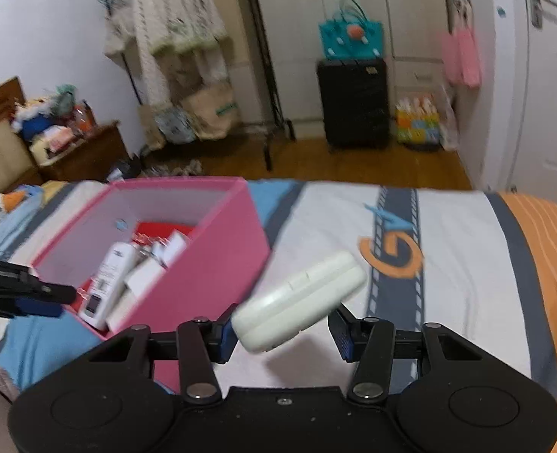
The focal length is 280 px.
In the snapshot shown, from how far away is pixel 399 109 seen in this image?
137.6cm

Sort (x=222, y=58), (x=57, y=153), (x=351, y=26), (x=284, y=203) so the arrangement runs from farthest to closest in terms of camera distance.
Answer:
(x=222, y=58) → (x=351, y=26) → (x=57, y=153) → (x=284, y=203)

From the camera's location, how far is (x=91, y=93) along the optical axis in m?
1.299

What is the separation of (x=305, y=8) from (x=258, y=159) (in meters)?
0.924

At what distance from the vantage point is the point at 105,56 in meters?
1.309

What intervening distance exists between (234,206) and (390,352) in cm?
22.0

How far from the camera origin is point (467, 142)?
1138mm

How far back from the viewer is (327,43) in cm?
116.3

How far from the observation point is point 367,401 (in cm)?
5.1

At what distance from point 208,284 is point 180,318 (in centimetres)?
4.1

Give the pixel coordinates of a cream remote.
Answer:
[299,295]

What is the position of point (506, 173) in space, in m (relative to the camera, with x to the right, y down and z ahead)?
(0.958, -0.248, 0.889)

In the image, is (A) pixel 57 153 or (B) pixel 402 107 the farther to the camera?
(B) pixel 402 107

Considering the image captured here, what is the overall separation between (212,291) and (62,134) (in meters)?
1.232

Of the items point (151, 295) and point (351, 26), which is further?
point (351, 26)

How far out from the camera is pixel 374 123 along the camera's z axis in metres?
1.354

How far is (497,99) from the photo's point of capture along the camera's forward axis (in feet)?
2.430

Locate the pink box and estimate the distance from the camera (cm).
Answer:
[220,255], 25.9 cm

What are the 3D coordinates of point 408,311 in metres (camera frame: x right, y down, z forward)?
(0.126, 0.081, 0.244)
